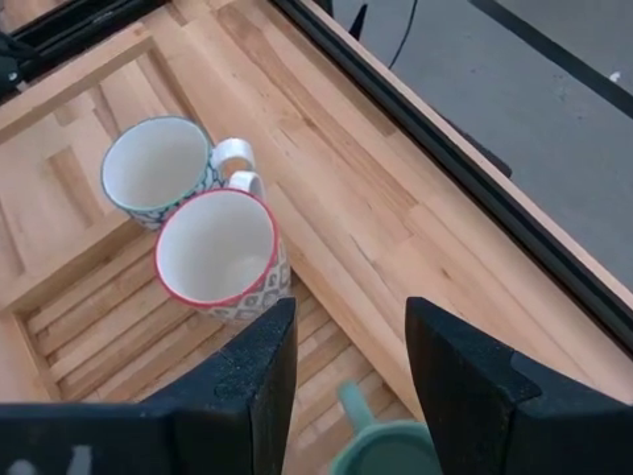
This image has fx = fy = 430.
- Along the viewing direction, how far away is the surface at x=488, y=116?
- Approximately 1410 millimetres.
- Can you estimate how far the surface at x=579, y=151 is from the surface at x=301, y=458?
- That's roughly 1364 millimetres.
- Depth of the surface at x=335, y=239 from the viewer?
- It's roughly 393 millimetres from the lens.
